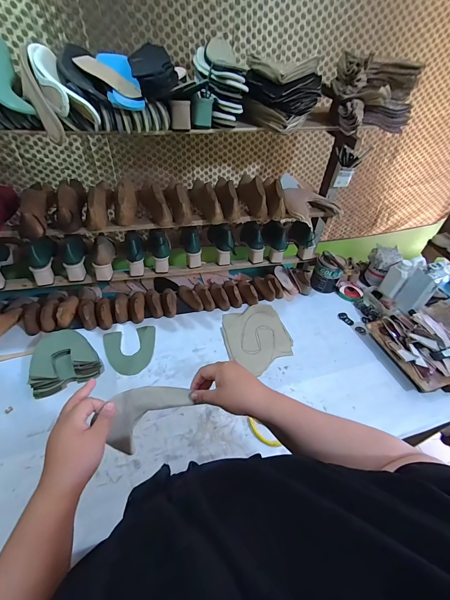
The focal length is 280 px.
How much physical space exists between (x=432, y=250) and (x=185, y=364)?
1.24 meters

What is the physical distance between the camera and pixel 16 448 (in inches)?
25.58

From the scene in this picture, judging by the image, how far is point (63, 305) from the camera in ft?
3.01

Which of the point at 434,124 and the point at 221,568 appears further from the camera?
the point at 434,124

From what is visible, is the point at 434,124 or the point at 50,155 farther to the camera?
the point at 434,124

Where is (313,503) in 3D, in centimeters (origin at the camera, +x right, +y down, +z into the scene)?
(7.5, 17.3, 23.5)

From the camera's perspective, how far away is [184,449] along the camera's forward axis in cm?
67.4

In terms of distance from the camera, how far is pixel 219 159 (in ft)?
3.56

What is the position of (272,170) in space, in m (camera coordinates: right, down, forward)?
(0.198, -0.546, 1.161)

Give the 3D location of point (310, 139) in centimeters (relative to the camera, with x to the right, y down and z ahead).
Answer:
(34.8, -65.3, 112.0)

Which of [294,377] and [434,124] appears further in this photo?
[434,124]

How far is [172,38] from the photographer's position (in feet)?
2.67

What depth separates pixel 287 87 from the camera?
620 millimetres

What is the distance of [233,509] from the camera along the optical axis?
0.25 meters

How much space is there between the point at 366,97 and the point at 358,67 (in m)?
0.10

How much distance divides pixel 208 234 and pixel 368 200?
0.90m

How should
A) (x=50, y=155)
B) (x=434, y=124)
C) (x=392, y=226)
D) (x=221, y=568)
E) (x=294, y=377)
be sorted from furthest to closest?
(x=392, y=226)
(x=434, y=124)
(x=50, y=155)
(x=294, y=377)
(x=221, y=568)

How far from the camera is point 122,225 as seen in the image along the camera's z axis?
79.2 cm

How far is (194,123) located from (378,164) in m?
0.99

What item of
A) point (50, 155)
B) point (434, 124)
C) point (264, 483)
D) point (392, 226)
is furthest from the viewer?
point (392, 226)

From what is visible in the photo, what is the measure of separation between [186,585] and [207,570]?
16mm

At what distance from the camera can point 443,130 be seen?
1233 mm

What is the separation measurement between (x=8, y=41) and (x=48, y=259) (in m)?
0.58
